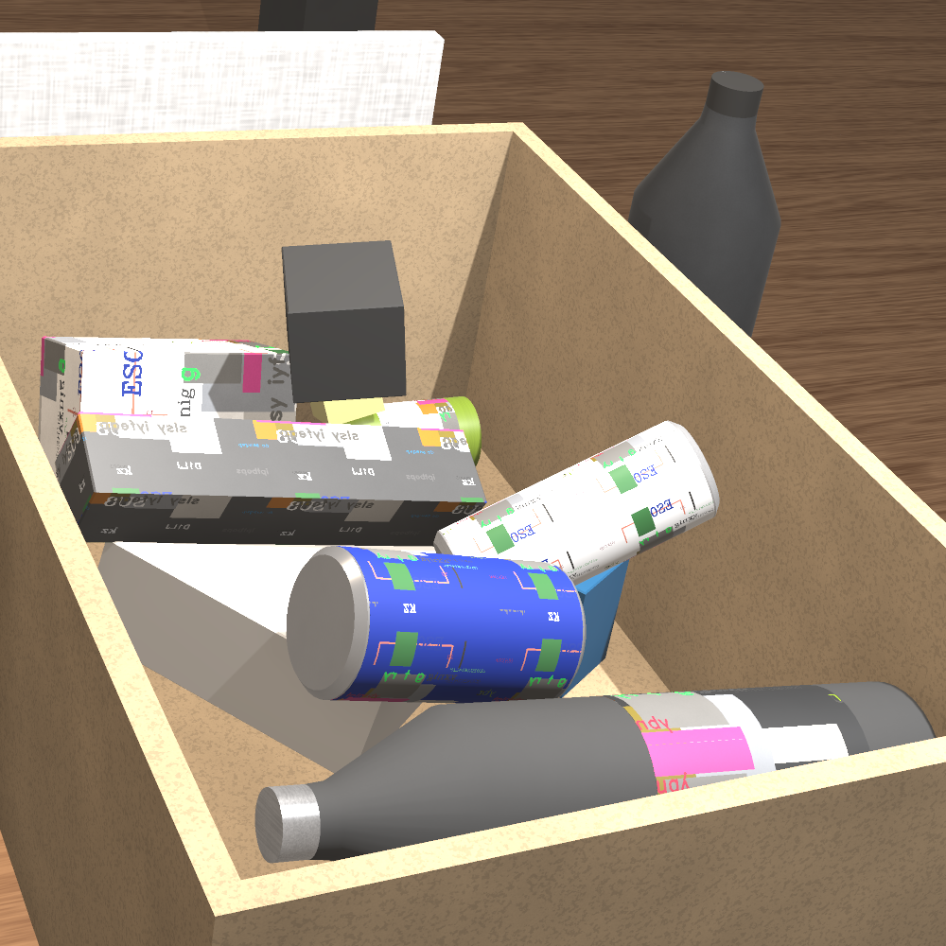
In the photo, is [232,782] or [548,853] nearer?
[548,853]

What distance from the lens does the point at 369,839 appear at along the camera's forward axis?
2.488ft

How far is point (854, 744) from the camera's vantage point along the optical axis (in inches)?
33.44

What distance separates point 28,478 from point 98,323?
0.37 m

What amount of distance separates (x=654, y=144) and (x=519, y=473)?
2945 millimetres

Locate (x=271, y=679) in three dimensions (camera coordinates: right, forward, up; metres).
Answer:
(-0.093, 0.884, -0.096)

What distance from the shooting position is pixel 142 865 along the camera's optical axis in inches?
27.04

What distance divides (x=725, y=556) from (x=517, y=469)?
0.24 meters

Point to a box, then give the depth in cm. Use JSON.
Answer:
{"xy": [344, 322], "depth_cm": 98.8}

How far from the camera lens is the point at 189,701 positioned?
40.51 inches

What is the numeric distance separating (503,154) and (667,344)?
21.6 centimetres

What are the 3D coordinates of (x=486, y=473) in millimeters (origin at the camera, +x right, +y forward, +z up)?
(9, 1270, 0)

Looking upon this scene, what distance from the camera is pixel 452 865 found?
2.118ft

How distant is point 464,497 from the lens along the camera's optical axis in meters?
0.95

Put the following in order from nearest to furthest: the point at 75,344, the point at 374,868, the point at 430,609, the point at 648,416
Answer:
the point at 374,868
the point at 430,609
the point at 75,344
the point at 648,416

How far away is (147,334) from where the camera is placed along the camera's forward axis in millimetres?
1175

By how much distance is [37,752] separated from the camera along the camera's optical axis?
0.83 metres

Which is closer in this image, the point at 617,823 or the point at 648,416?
the point at 617,823
